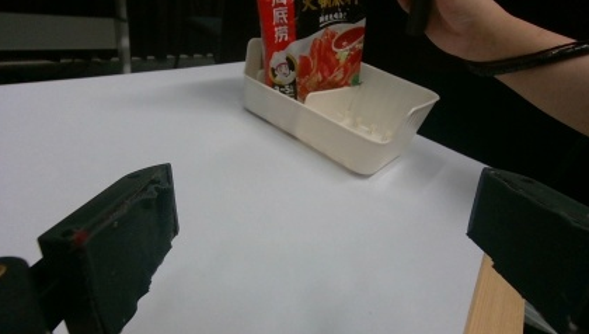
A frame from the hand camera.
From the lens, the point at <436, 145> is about 498 millimeters away.
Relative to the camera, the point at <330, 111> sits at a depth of 430 millimeters.
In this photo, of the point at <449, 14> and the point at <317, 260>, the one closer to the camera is the point at <317, 260>.
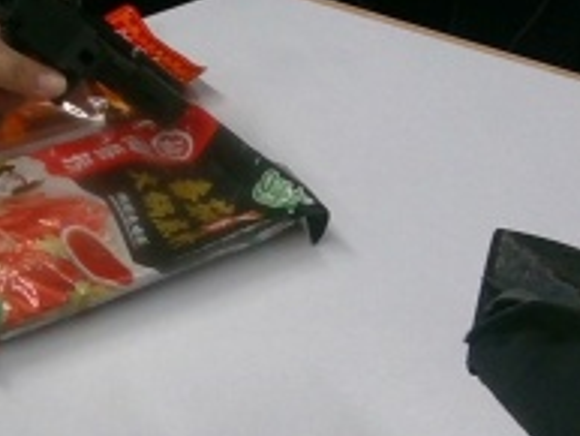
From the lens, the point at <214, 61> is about 560 millimeters away.
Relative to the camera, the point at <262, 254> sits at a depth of 358 millimeters.
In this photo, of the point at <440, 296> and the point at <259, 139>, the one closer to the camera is the point at <440, 296>.
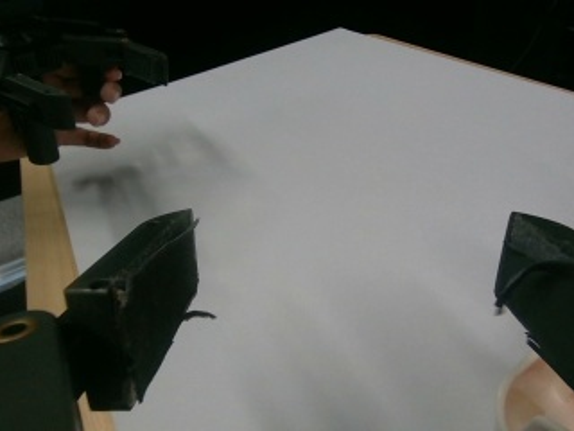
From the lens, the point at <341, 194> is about 328 millimeters away.
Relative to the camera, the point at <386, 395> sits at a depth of 198 millimeters.
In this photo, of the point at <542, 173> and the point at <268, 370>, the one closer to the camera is the point at <268, 370>.
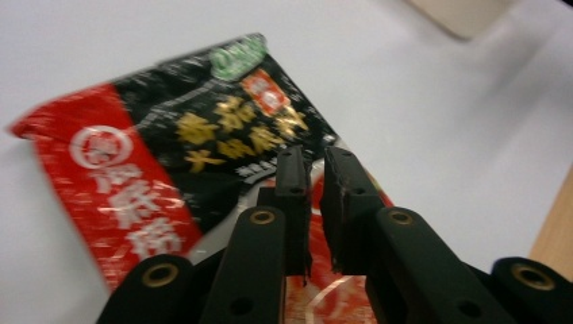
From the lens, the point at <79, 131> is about 146 millimeters away.
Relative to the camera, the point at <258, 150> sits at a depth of 165 millimeters.
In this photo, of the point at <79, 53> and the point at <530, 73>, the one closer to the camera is the point at <79, 53>.
